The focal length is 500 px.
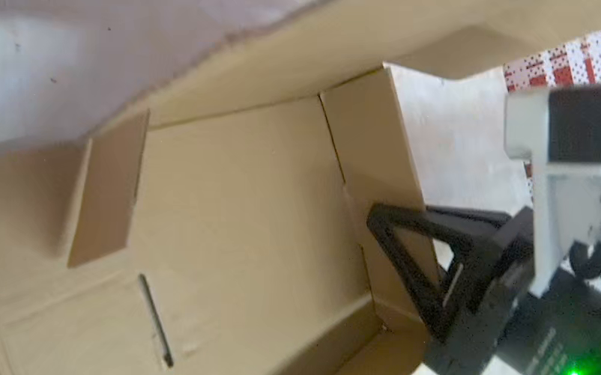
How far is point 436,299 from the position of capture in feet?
0.897

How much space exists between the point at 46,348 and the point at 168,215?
0.219 feet

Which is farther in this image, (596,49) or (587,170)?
(596,49)

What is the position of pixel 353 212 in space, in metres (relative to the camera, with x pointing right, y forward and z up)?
(0.035, 0.314, -0.015)

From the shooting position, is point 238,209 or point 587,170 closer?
point 587,170

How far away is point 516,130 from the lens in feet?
0.723

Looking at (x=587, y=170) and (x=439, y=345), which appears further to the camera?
(x=439, y=345)

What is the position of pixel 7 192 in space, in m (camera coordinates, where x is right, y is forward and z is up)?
(-0.102, 0.192, -0.002)

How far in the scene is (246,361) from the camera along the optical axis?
0.245m

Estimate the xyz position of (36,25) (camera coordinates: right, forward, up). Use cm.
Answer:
(-10.2, 21.3, 5.9)

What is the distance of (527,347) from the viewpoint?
0.771 ft

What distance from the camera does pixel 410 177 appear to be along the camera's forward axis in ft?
0.930

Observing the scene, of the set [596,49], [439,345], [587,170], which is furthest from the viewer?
[596,49]

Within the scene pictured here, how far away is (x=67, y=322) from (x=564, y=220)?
212 millimetres

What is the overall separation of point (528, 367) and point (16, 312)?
221mm

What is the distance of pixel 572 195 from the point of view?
216 millimetres

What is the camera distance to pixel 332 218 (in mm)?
303

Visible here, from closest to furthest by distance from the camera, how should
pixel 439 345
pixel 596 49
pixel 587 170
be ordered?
1. pixel 587 170
2. pixel 439 345
3. pixel 596 49

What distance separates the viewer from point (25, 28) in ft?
0.688

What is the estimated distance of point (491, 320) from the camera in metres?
0.227

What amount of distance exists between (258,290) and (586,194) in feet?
0.525

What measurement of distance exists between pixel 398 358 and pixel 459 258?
67 millimetres

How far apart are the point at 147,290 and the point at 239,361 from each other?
57 millimetres
